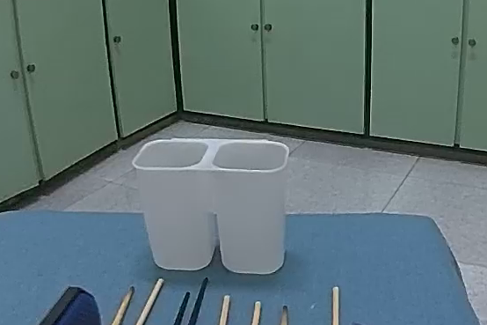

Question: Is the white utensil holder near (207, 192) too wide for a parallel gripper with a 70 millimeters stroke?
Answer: Yep

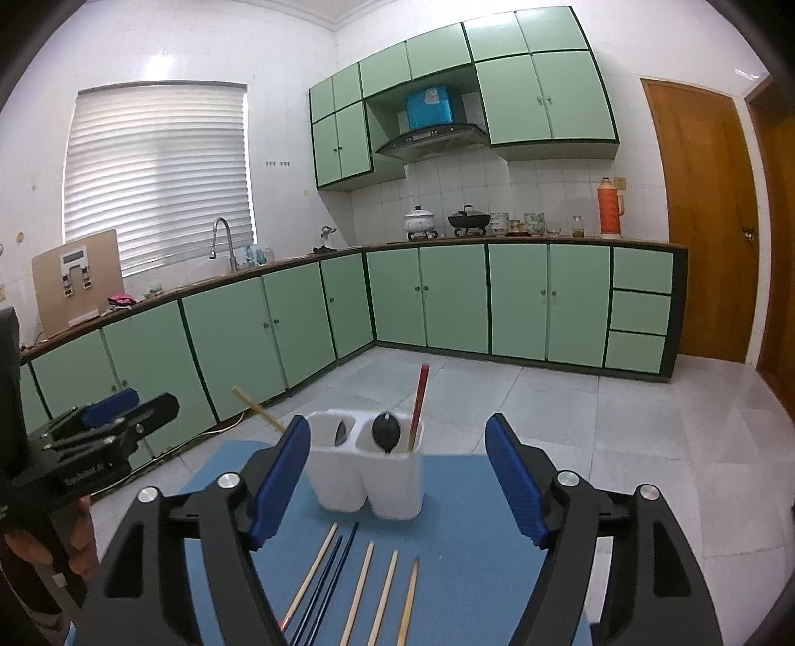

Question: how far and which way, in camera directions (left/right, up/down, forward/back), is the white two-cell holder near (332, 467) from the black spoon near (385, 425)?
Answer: 59 millimeters left, 44 millimeters down, 33 millimeters back

